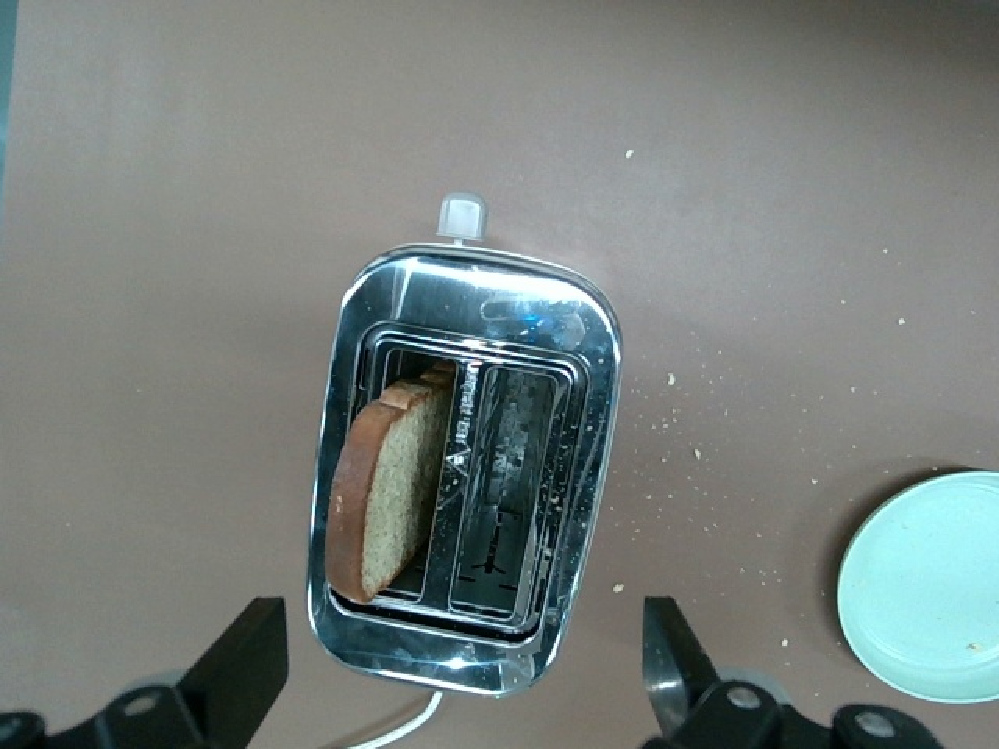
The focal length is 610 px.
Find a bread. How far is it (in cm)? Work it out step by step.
Location: (386, 476)
Opposite edges: (365, 602), (402, 380)
Apparent size = √((402 - 365)² + (602 - 380)²) = 225 px
Physical size ≈ 11.1 cm
Depth = focal length × physical size / apparent size = 610 × 11.1 / 225 = 30.1 cm
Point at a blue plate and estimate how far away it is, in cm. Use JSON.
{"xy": [917, 596], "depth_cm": 49.9}
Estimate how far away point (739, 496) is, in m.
0.499
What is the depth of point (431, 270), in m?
0.300
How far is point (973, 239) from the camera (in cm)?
45.4
